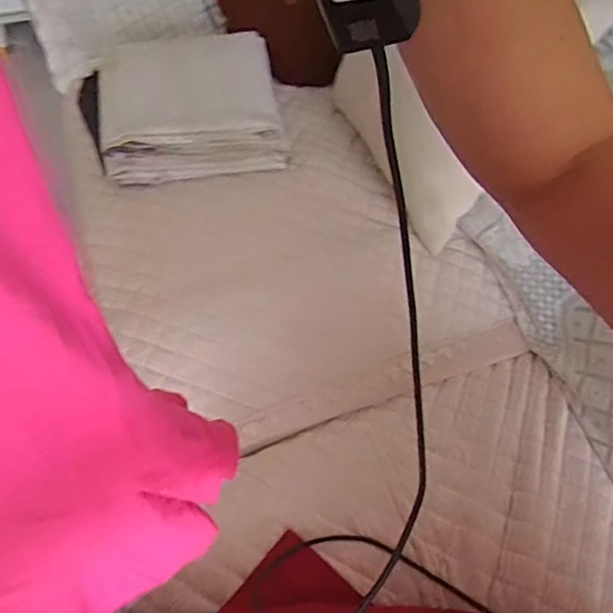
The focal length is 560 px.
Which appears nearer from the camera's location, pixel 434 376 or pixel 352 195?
pixel 434 376

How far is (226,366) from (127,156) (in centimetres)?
36.4

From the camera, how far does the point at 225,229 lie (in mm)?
854

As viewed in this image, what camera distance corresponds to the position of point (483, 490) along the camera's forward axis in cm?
62.1

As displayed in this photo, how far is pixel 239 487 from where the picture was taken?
0.612 m

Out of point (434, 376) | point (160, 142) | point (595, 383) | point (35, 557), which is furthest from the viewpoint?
point (160, 142)

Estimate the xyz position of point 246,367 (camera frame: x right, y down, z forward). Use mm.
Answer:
(-75, 76, 700)

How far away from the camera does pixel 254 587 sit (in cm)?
54.4

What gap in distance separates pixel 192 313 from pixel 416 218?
1.142ft

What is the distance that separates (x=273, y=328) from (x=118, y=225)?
0.322 metres

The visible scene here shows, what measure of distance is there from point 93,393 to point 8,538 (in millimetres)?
93

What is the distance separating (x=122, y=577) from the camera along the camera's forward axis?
1.382 ft

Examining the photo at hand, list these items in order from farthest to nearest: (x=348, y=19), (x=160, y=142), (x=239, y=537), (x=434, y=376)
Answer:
1. (x=160, y=142)
2. (x=434, y=376)
3. (x=239, y=537)
4. (x=348, y=19)

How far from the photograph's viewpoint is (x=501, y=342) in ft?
2.506

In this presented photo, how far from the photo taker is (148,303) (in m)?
0.769

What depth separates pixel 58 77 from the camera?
3.830 ft

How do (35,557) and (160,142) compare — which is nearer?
(35,557)

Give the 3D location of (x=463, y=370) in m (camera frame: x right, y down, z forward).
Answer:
(0.208, 0.084, 0.736)

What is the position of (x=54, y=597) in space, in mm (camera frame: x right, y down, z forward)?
(-159, 184, 360)

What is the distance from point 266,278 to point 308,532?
0.332m

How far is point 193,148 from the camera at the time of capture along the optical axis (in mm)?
864

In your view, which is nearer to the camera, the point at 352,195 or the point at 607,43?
the point at 607,43

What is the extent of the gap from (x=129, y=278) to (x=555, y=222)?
0.645 metres
